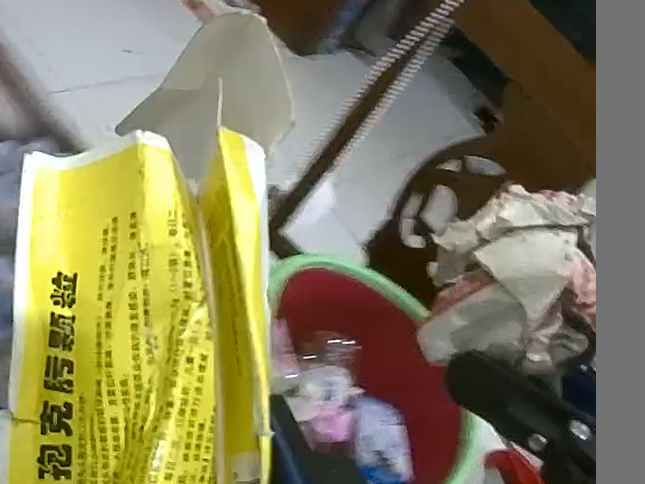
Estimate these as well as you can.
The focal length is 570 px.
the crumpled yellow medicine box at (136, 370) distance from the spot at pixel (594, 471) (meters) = 0.123
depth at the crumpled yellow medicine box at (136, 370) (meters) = 0.106
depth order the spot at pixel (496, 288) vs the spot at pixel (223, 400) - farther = spot at pixel (496, 288)
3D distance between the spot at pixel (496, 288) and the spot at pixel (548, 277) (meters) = 0.017
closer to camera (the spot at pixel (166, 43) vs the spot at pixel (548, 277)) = spot at pixel (548, 277)
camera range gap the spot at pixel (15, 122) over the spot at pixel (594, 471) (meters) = 0.177
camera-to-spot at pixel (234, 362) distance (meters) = 0.107
